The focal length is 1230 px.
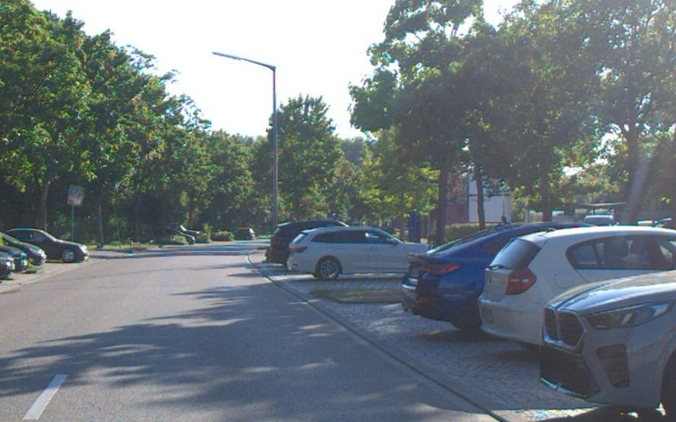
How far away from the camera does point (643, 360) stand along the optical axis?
348 inches

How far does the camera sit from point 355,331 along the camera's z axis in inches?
723

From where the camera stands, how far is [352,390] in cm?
1166

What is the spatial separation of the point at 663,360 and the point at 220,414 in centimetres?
349

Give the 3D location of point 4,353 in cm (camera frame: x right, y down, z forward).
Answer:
(-416, 170, 1504)

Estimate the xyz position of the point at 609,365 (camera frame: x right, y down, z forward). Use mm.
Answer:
(1954, 1067, 9080)

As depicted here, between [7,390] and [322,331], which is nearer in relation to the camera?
[7,390]

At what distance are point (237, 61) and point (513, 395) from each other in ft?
142

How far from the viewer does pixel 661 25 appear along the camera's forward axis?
28625 mm

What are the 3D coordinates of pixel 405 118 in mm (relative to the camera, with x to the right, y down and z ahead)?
(1427, -1891, 26548)

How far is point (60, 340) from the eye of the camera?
16.6 metres

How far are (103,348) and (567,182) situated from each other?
33093mm

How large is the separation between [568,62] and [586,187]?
24934mm

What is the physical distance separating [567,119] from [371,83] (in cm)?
724

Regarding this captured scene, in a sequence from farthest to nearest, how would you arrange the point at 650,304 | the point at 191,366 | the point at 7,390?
the point at 191,366 → the point at 7,390 → the point at 650,304

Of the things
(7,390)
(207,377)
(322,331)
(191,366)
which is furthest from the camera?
(322,331)

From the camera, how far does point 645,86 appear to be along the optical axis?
28.0 metres

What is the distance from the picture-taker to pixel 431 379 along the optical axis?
41.7ft

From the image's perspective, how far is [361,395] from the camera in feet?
37.3

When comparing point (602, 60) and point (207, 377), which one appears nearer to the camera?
point (207, 377)

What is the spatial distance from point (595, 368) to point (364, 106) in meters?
18.0

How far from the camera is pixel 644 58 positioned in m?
31.6
